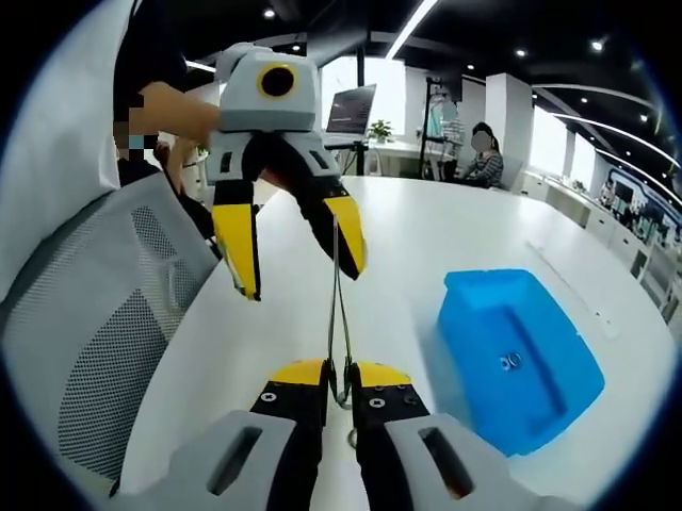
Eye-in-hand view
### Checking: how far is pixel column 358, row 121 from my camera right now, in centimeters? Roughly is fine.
Around 77 centimeters.

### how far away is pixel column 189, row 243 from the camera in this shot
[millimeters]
Roughly 253 millimeters.

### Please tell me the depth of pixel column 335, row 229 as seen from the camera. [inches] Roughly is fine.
5 inches from the camera.

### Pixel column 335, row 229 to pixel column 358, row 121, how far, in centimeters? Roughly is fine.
I'd say 84 centimeters.

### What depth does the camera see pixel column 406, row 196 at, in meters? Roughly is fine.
It's roughly 0.55 meters from the lens.

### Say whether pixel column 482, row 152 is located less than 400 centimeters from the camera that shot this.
Yep.

